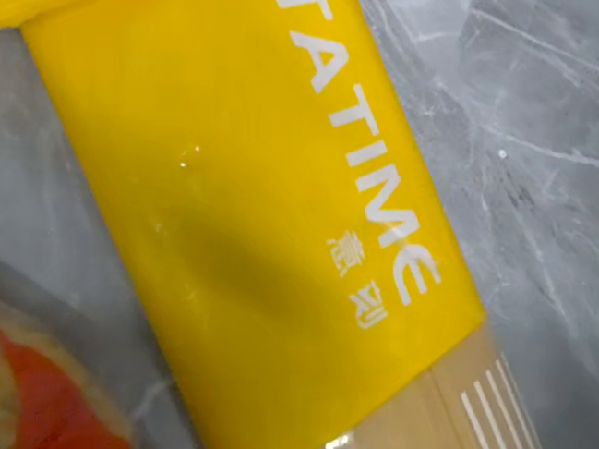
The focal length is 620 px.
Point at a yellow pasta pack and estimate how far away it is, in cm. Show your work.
Location: (216, 78)
Edge pixels: (79, 158), (376, 47)
Span in pixels = sqrt((376 - 79)^2 + (158 - 47)^2) = 317 px
Physical span ≈ 7.2 cm
Distance from the camera = focal length * physical span / span in pixels = 620 * 7.2 / 317 = 14.1 cm
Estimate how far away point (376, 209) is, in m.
0.141
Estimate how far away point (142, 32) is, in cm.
13.1
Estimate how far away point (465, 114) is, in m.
0.204
